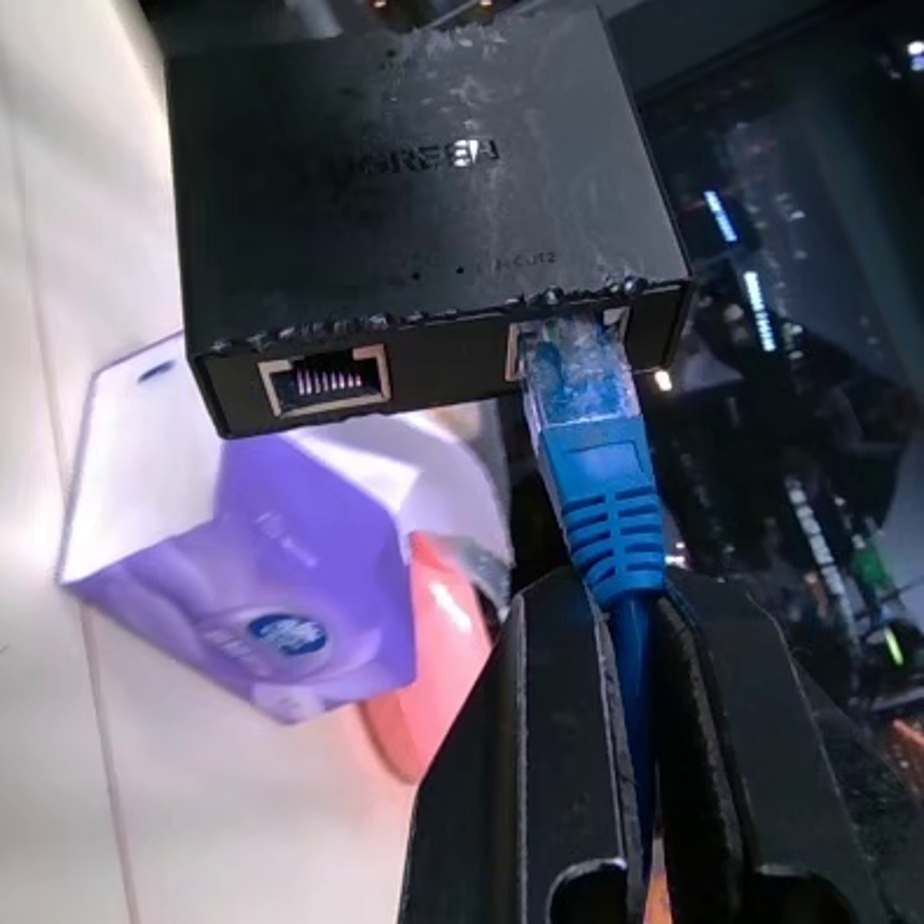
Let's figure out how wide the plain black box at 417,185 is. (Unit: centimeters) Digits only. 6.0
Depth check: which is nearer the camera, the plain black box at 417,185 or the purple-and-white tissue box at 253,571? plain black box
